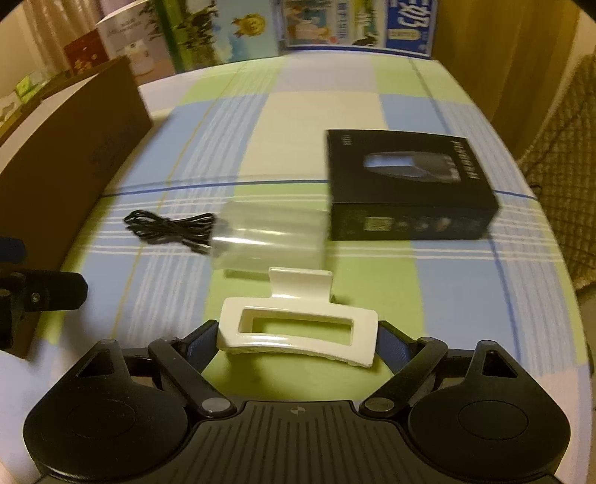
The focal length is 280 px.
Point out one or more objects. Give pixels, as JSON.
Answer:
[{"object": "white hair clip", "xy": [298, 331]}]

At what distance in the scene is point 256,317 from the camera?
154 millimetres

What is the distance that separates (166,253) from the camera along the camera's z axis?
0.684 ft

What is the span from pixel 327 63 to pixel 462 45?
0.365m

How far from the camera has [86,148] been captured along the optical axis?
21.7 cm

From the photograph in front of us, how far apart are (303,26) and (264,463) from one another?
0.559 metres

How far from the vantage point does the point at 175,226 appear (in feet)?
0.661

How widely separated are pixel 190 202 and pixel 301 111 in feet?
0.549

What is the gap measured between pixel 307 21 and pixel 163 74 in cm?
29.0

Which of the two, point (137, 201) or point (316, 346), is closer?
point (316, 346)

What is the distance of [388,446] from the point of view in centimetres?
4.3

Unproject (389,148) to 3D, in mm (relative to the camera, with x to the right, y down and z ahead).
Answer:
(67, -80, 186)

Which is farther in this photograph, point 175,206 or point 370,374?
point 175,206

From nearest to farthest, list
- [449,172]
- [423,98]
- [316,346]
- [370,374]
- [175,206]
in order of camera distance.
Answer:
[316,346], [370,374], [449,172], [175,206], [423,98]

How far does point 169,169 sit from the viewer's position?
10.32 inches

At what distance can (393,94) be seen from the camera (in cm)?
30.8

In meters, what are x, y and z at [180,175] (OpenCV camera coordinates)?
(-0.119, -0.083, 0.256)

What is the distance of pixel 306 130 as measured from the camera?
0.273 meters
